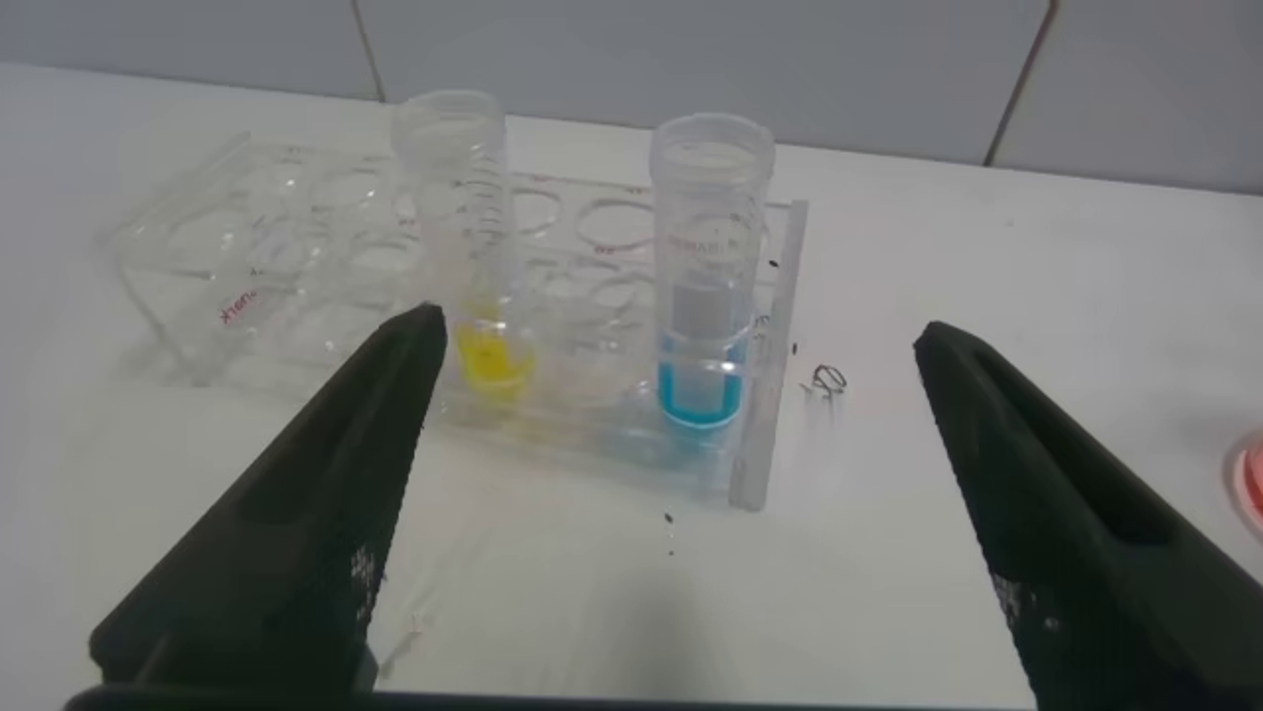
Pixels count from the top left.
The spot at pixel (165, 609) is 13.7 centimeters above the table.
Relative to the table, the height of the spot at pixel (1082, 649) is 12.1 centimeters.
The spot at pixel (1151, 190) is 0.0 centimeters above the table.
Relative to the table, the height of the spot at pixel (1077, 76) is 5.5 centimeters.
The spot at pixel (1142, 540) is 12.8 centimeters above the table.
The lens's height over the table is 19.9 centimeters.
